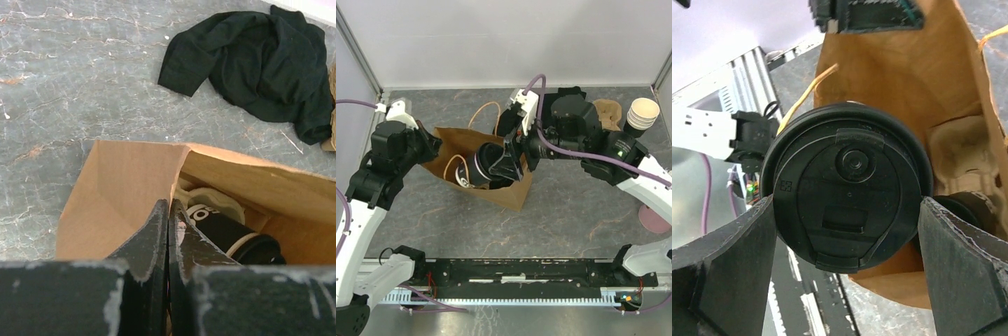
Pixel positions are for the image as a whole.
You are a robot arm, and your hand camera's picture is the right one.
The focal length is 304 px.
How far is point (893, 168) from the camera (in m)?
0.14
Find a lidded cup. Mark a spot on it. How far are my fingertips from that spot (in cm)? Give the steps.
Where the fingertips would meet: pixel (848, 203), depth ≈ 15.0 cm
Lidded cup: pixel (847, 186), depth ≈ 14.1 cm
Ahead = object depth - fingertip depth = 14.1 - 15.0 = -0.9 cm
Right of the fingertips ≈ -0.1 cm
Down from the fingertips ≈ -0.9 cm
Total distance = √(ahead² + right² + down²) = √((-0.9)² + (-0.1)² + (-0.9)²) = 1.3 cm
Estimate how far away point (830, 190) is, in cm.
14.1
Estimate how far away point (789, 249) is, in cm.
54.2
